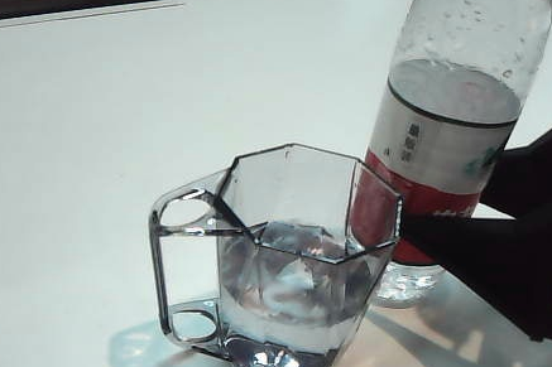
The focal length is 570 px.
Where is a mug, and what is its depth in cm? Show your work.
Position in the image: (302, 218)
Edge pixels: (214, 354), (311, 147)
Size in the image = sqrt((311 - 214)**2 + (354 - 147)**2) = 229 px
True size ~ 11.2 cm
Distance from the camera = focal length * true size / size in the image = 570 * 11.2 / 229 = 27.9 cm
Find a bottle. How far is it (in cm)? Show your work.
Position in the image: (473, 38)
Edge pixels: (395, 49), (527, 93)
Size in the image = sqrt((527 - 395)**2 + (93 - 49)**2) = 139 px
True size ~ 6.0 cm
Distance from the camera = focal length * true size / size in the image = 570 * 6.0 / 139 = 24.6 cm
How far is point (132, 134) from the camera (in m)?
0.443
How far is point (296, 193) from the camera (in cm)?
27.8
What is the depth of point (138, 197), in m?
0.387
